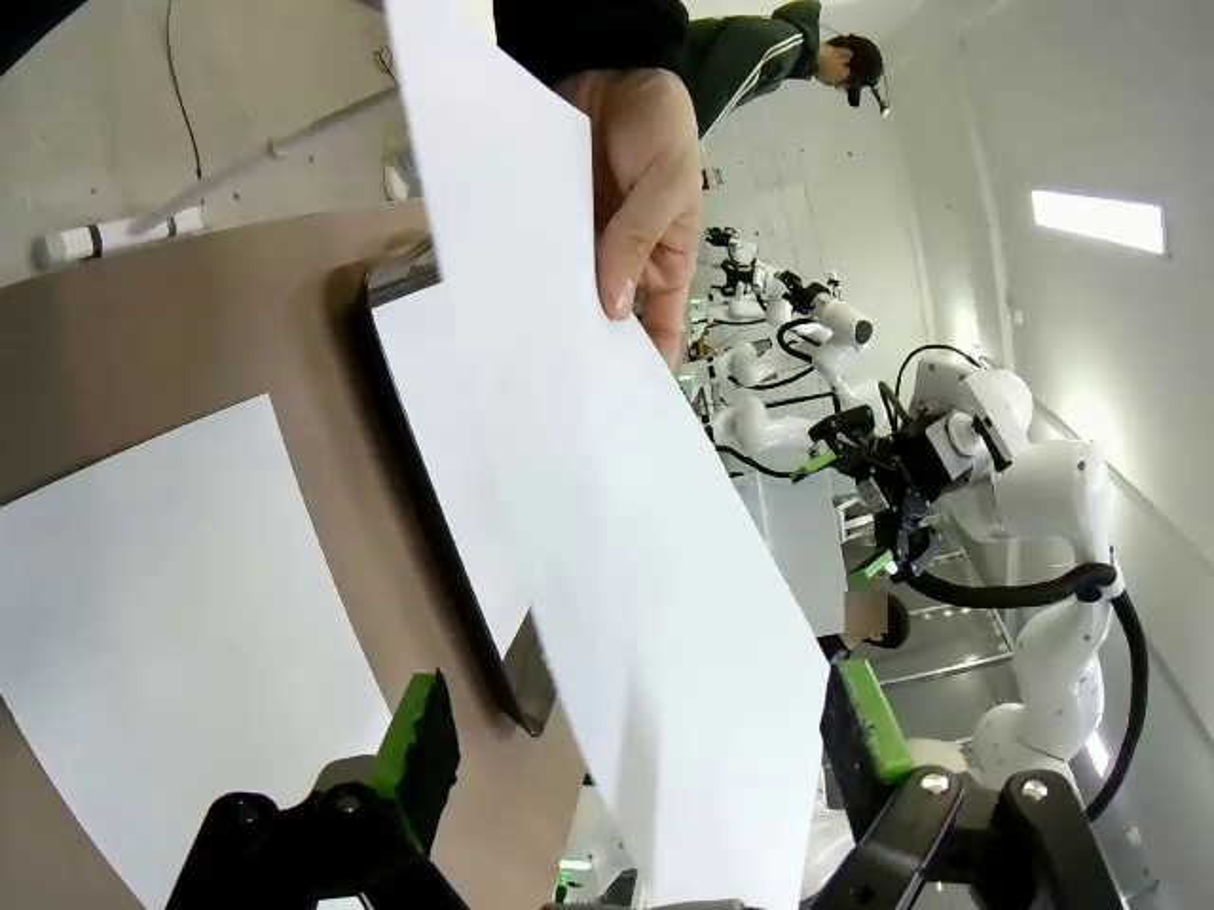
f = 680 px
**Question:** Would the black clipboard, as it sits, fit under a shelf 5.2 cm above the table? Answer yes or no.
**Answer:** Yes

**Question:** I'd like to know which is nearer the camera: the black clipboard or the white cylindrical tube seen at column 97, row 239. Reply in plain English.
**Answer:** The black clipboard is closer to the camera.

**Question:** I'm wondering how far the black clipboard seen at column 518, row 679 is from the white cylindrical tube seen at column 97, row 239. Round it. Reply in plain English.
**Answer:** About 121 cm apart.

